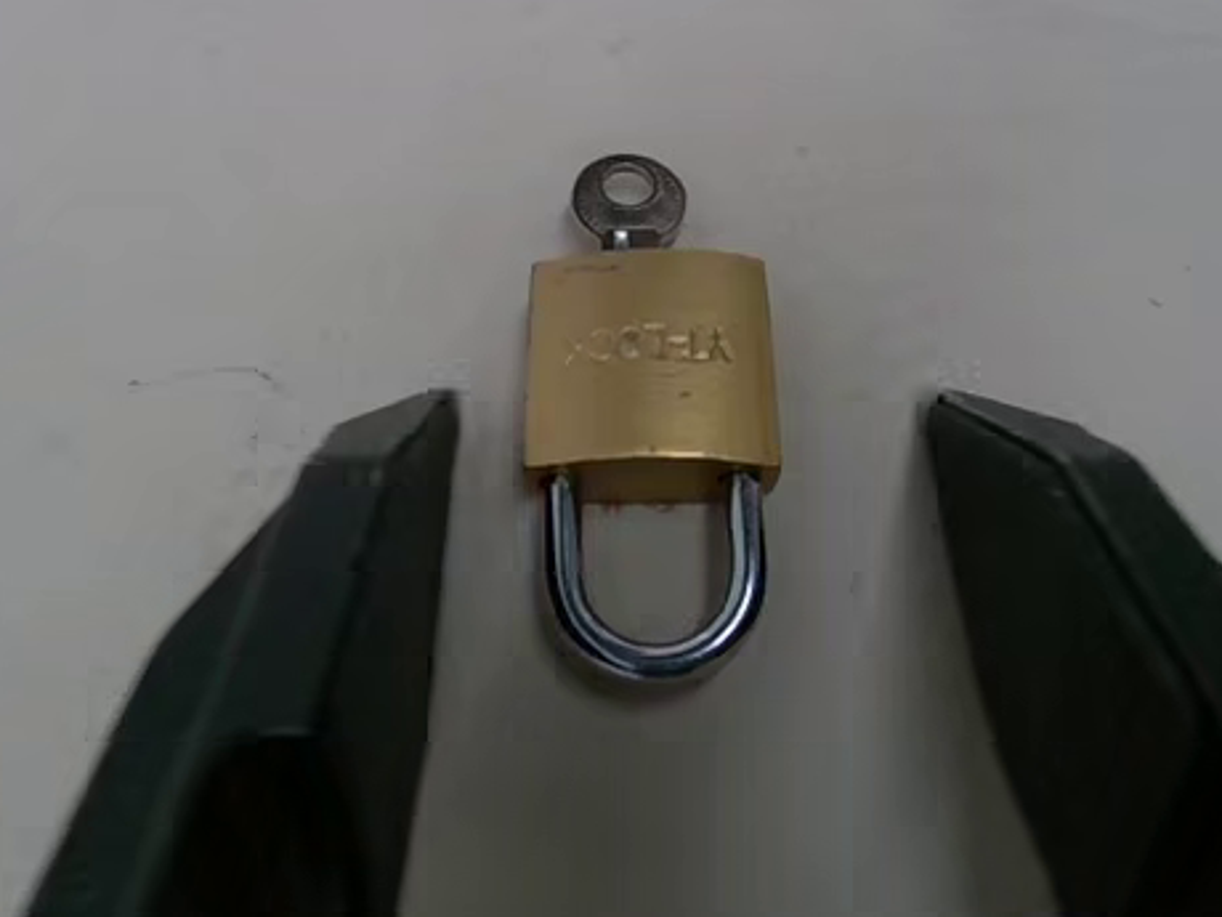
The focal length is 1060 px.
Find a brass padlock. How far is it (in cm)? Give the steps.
Position in the image: (646, 333)
Opposite edges: (527, 417), (777, 417)
Apparent size = 777 - 527 = 250 px
Actual size ~ 2.2 cm
Distance from the camera = focal length * actual size / apparent size = 1060 * 2.2 / 250 = 9.3 cm
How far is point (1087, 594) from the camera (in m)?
0.07
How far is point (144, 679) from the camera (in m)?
0.06
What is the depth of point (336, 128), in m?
0.11
